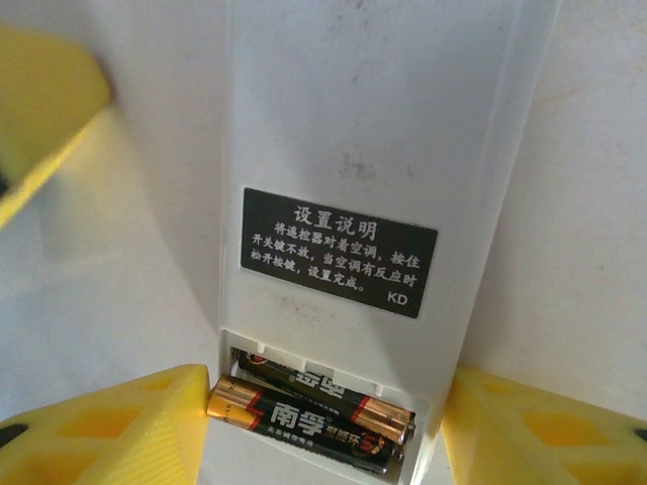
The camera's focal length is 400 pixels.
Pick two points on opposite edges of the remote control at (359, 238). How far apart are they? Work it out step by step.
Physical size ≈ 4.9 cm
Opposite edges: (224, 235), (490, 242)
Size in the image = √((490 − 224)² + (242 − 235)²) = 266 px
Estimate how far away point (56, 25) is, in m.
0.11
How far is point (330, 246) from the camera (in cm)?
7.1
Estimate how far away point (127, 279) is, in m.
0.12
